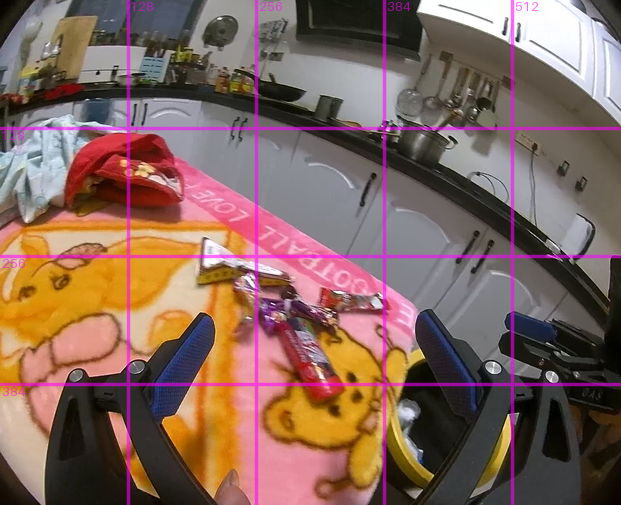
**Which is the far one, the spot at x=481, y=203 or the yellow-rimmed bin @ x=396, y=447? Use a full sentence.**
Comparing how far the spot at x=481, y=203 and the yellow-rimmed bin @ x=396, y=447 are from the camera, the farther is the spot at x=481, y=203.

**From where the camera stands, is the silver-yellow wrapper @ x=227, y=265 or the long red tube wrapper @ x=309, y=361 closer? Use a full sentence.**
From the camera's viewpoint, the closer of the silver-yellow wrapper @ x=227, y=265 and the long red tube wrapper @ x=309, y=361 is the long red tube wrapper.

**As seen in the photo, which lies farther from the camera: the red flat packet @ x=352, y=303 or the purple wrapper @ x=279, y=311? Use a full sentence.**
Between the purple wrapper @ x=279, y=311 and the red flat packet @ x=352, y=303, the one that lies farther from the camera is the red flat packet.

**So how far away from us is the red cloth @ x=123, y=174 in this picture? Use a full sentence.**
Seen from the camera, the red cloth @ x=123, y=174 lies at a depth of 0.273 m.

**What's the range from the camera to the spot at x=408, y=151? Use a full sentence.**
The spot at x=408, y=151 is at a depth of 0.965 m.

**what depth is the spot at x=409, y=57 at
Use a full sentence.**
The distance between the lens and the spot at x=409, y=57 is 0.954 m.

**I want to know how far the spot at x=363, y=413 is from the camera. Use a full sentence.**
The range from the camera to the spot at x=363, y=413 is 0.199 m.

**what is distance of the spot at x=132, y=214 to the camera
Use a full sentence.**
The distance from the camera to the spot at x=132, y=214 comes out to 0.321 m.

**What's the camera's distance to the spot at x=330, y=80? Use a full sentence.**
The depth of the spot at x=330, y=80 is 1.295 m.

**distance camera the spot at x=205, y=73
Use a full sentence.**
In this image, the depth of the spot at x=205, y=73 is roughly 1.433 m.

